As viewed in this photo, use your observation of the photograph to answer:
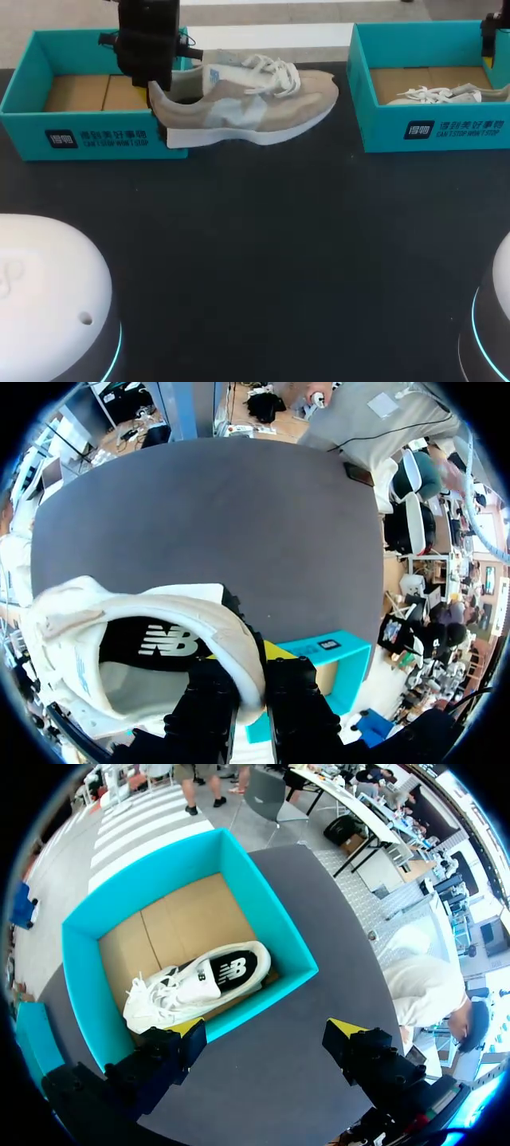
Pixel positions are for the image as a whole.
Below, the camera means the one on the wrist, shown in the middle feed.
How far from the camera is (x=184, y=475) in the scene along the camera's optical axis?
37.9 centimetres

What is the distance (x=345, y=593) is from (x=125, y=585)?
0.66 m

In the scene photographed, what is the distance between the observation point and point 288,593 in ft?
1.48

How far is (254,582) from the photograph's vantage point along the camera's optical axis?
1.419ft

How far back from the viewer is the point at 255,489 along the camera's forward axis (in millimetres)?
419

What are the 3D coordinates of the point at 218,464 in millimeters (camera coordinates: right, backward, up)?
(-98, -395, 321)

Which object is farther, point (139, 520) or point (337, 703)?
point (337, 703)

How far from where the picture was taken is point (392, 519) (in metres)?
0.88

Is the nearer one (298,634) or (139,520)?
(139,520)

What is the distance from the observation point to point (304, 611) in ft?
1.52

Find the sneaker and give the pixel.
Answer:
(143, 644)

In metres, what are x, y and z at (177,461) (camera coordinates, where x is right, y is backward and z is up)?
(-0.220, -0.371, 0.340)

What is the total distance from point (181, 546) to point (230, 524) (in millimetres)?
137

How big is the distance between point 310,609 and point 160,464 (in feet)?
2.05

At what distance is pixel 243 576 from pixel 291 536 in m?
0.17

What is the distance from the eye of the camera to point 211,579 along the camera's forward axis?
41.2 cm

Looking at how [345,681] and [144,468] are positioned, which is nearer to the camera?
[144,468]

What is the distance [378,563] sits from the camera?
51.7 cm
